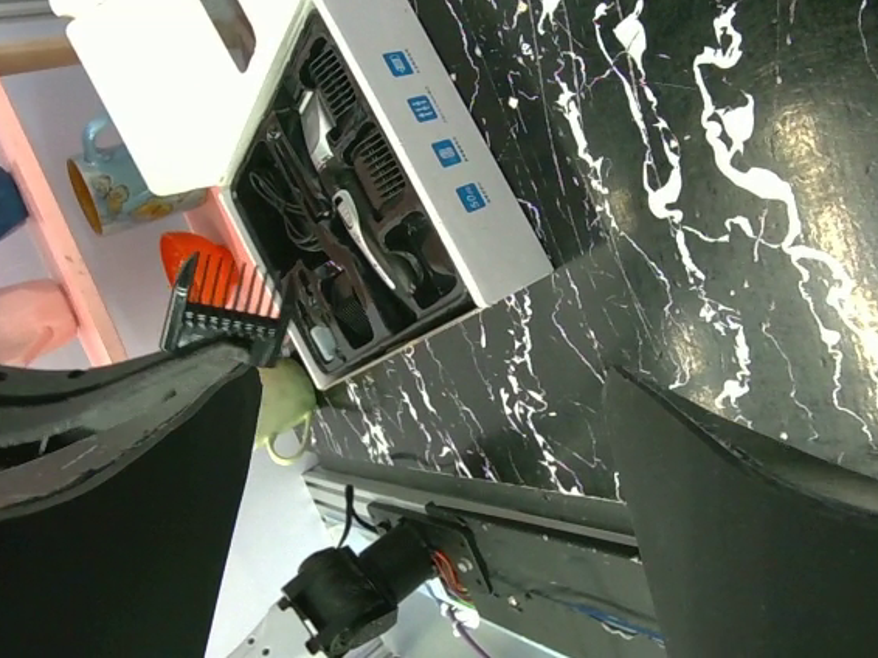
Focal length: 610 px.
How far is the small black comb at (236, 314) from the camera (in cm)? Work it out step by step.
Real size ≈ 4.8 cm
Opposite edges: (172, 299), (288, 327)
Size in the image = √((288 - 172)² + (327 - 299)²) = 119 px
Distance = focal length · real size / size in the image = 610 · 4.8 / 119 = 24.6 cm
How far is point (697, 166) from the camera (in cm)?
27.1
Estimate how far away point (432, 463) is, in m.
0.572
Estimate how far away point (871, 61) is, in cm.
20.9
